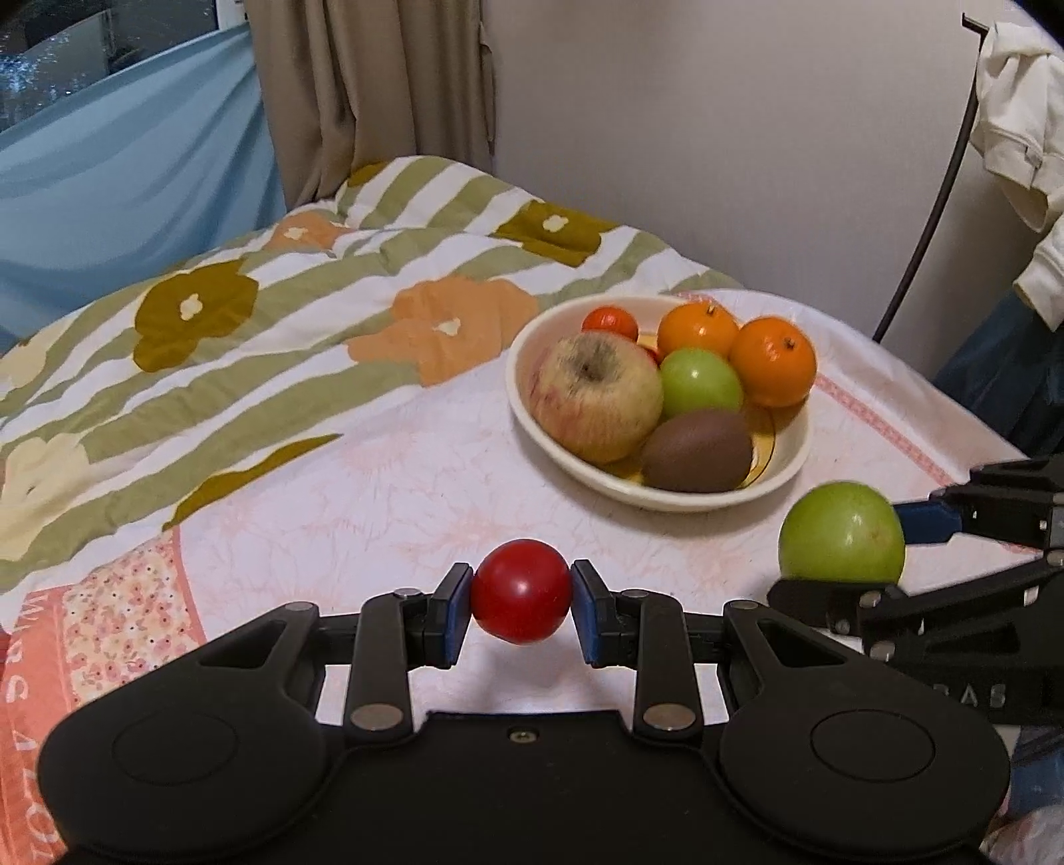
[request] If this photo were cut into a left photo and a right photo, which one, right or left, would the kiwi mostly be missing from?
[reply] left
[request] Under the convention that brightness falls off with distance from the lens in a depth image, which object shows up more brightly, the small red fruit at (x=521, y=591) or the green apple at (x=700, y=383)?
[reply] the small red fruit
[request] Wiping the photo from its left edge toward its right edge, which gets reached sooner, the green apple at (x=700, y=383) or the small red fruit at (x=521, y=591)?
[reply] the small red fruit
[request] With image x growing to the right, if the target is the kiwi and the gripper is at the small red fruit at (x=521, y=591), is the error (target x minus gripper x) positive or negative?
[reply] positive
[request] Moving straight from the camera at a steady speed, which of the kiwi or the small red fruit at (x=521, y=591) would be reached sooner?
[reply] the small red fruit
